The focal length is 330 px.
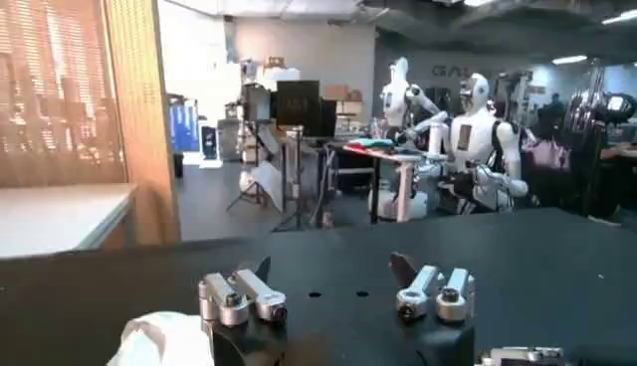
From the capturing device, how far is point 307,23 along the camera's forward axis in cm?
702.5

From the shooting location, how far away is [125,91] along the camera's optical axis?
114.9 centimetres

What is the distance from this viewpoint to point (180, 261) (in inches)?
22.29

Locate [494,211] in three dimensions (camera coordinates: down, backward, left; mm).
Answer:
(192, -2245, -1221)

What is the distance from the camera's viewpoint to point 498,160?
209.2cm

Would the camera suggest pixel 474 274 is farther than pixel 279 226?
No

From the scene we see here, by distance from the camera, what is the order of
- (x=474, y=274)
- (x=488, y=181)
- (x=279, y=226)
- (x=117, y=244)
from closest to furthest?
(x=474, y=274) → (x=117, y=244) → (x=488, y=181) → (x=279, y=226)

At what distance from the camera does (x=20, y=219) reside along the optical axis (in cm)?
76.3

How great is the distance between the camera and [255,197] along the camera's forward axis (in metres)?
3.716

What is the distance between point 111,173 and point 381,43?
677.4 centimetres

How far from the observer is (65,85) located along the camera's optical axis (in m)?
1.174

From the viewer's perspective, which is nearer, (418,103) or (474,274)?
(474,274)

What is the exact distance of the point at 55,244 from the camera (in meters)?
0.622

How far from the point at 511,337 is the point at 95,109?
4.696ft

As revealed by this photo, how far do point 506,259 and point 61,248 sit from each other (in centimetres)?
82.0

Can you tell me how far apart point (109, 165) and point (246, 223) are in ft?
6.212

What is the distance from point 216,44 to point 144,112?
645.1 centimetres

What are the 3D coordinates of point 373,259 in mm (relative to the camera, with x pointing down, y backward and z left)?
(135, -584, -102)

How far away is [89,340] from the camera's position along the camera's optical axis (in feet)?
1.215

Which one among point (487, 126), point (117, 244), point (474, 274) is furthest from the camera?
point (487, 126)

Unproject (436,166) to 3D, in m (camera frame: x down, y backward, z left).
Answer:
(-0.122, -2.389, -0.875)

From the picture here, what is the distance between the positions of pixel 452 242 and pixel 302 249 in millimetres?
305

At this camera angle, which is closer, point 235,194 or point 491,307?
point 491,307
